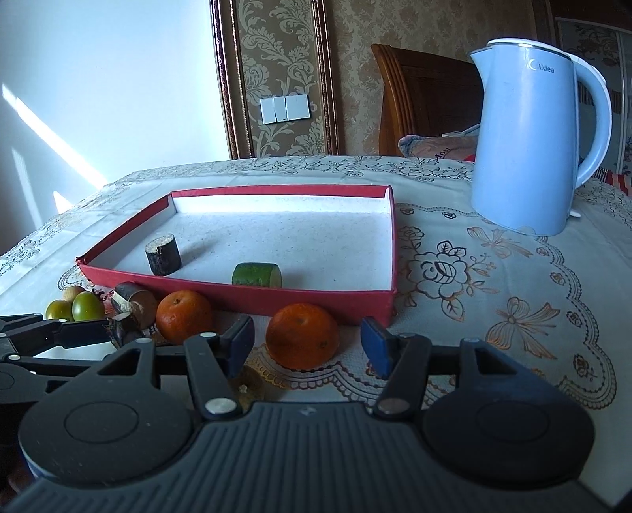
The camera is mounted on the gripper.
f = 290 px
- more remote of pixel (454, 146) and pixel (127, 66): pixel (454, 146)
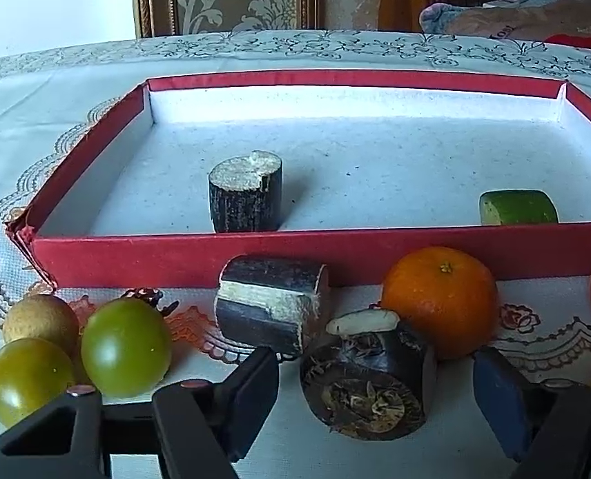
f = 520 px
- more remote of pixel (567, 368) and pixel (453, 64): pixel (453, 64)
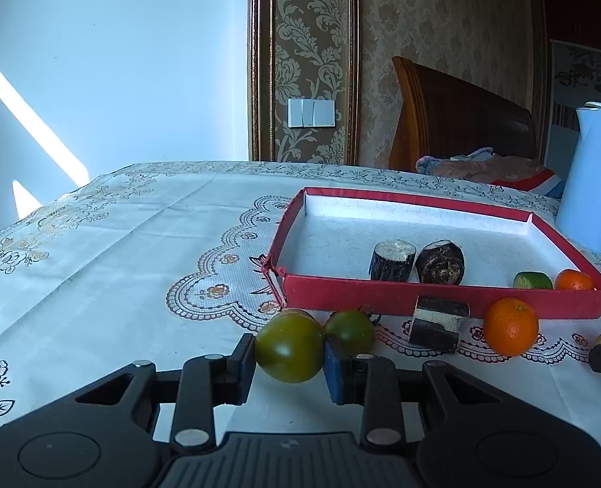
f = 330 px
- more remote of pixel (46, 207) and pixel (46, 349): pixel (46, 207)
